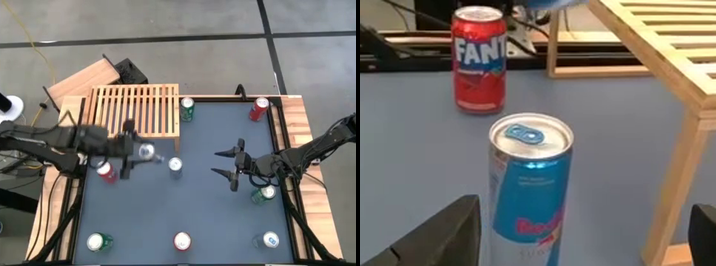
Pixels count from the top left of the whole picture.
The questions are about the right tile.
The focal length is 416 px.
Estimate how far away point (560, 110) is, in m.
0.561
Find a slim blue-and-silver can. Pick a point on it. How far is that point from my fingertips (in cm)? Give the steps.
Where the fingertips would meet: pixel (593, 220), depth ≈ 10.9 cm
Slim blue-and-silver can: pixel (528, 206), depth ≈ 25.7 cm
Ahead = object depth - fingertip depth = 25.7 - 10.9 = 14.8 cm
Right of the fingertips ≈ -2.6 cm
Down from the fingertips ≈ 1.6 cm
Total distance = √(ahead² + right² + down²) = √(14.8² + (-2.6)² + 1.6²) = 15.1 cm
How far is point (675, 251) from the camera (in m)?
0.354
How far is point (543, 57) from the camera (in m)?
0.661
